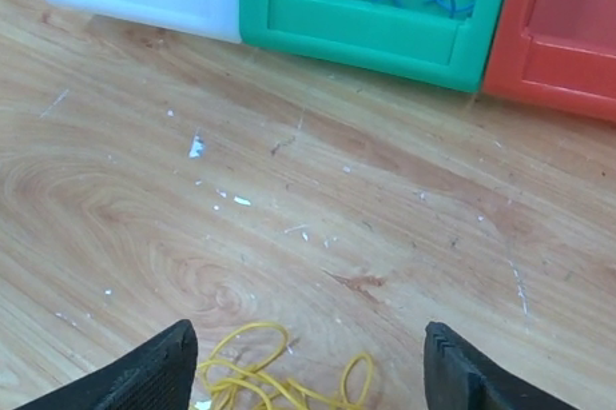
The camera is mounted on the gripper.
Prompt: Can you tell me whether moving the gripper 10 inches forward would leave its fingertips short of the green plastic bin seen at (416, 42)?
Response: nope

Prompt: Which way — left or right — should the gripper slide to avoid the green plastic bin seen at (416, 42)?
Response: left

